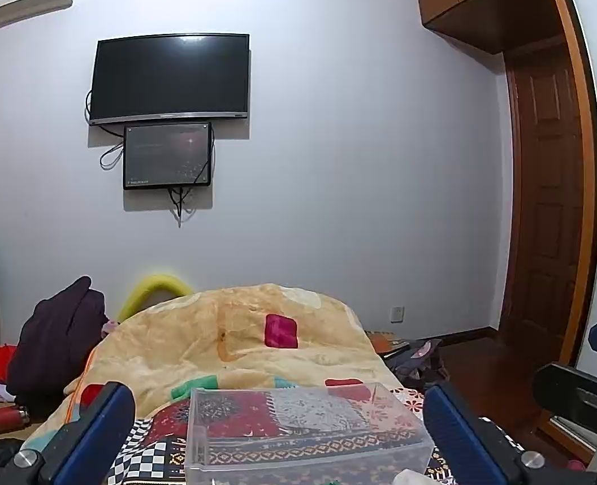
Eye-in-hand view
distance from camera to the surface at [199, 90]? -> about 1.41 m
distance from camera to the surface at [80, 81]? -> about 1.30 m
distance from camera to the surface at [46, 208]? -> about 1.32 m
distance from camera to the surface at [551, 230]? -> about 1.69 m
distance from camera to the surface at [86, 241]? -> about 1.41 m
